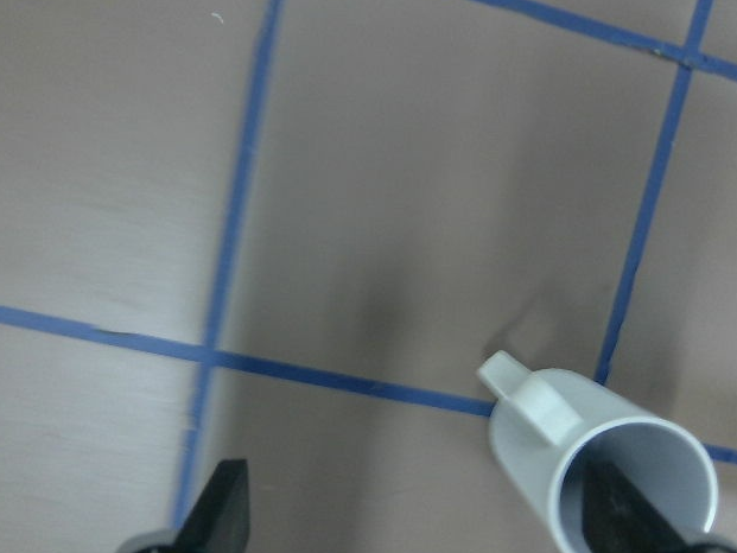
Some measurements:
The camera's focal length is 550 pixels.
Query: Give me the range from the camera to pixel (596, 287).
Result: about 34.3 cm
Query: Would you say pixel (286, 129) lies more than 50 cm from where the camera is? Reply YES or NO.
Result: NO
Query: Estimate, in the real 3D scene, the distance from pixel (698, 84) to pixel (118, 229).
Result: about 35.5 cm
Query: How far back from the lens is pixel (118, 229)?
Result: about 31.0 cm
Query: Pixel (698, 84) is how far from the camera?
Result: about 33.4 cm
Query: What distance separates pixel (584, 501) from the camera?
Result: about 14.4 cm
Query: Give me the range from the camera to pixel (477, 167).
Result: about 32.6 cm
Query: For this image, is pixel (328, 171) less than 50 cm away from the camera? Reply YES or NO.
Result: YES
